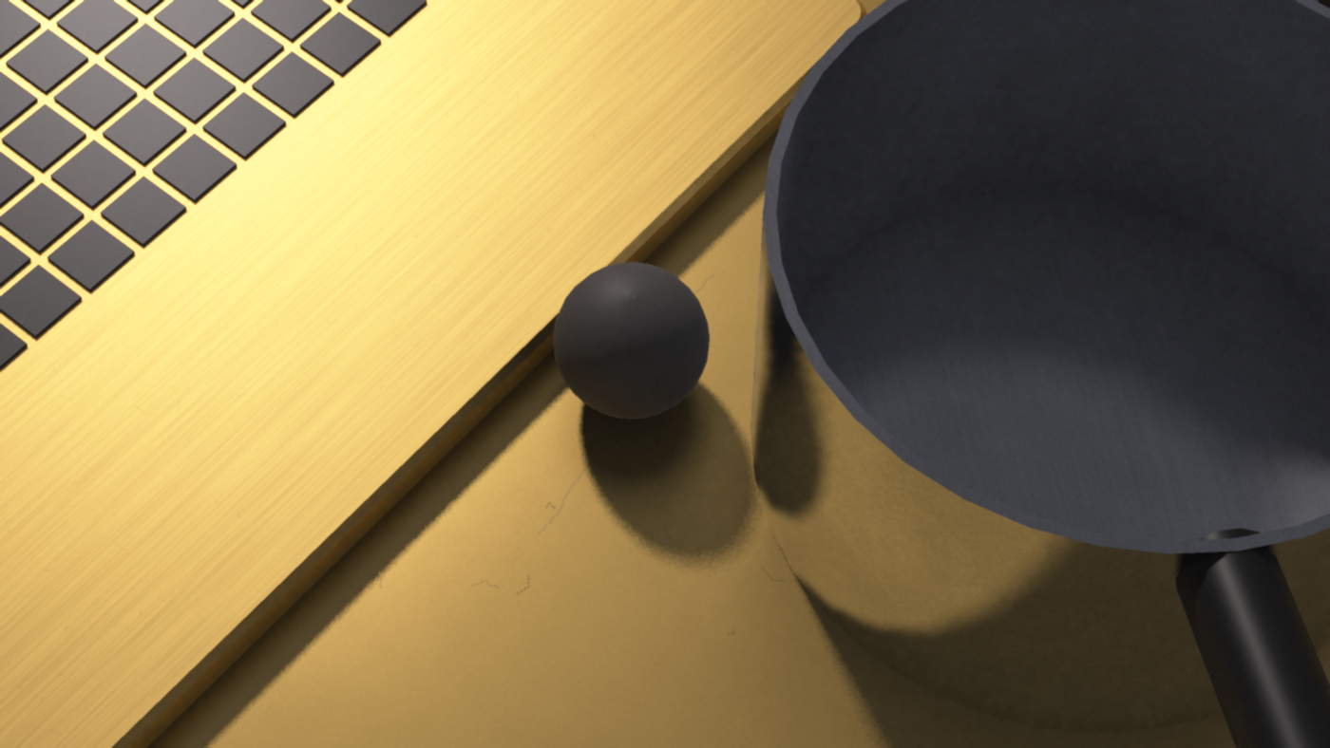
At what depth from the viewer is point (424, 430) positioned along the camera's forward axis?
62.6 centimetres

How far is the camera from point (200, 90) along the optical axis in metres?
0.682

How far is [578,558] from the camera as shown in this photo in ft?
2.038

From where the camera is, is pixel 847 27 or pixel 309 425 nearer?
pixel 309 425

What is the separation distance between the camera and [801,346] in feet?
1.784

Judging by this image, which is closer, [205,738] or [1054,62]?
[205,738]

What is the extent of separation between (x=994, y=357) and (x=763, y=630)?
0.330 ft

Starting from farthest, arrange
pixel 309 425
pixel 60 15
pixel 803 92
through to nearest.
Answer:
pixel 60 15 → pixel 309 425 → pixel 803 92

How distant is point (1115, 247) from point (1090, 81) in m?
0.051

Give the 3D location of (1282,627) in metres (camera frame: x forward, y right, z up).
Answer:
(0.506, 0.126, -0.052)

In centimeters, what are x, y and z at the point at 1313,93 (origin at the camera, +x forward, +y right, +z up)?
(61.9, 16.1, 7.0)

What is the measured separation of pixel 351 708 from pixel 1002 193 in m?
0.229

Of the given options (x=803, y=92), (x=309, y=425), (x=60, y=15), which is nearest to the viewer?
(x=803, y=92)

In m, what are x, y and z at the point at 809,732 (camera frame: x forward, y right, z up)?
(0.597, 0.035, -0.086)

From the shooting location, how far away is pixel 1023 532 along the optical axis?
523 millimetres

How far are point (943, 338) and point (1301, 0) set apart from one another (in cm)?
12.6

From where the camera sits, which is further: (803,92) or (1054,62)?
(1054,62)

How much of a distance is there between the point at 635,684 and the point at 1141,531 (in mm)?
134

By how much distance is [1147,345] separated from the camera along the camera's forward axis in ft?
2.152

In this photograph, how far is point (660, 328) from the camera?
0.615 metres

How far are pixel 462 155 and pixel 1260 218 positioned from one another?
8.45 inches

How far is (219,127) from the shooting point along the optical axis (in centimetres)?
67.5

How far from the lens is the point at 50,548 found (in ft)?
1.985
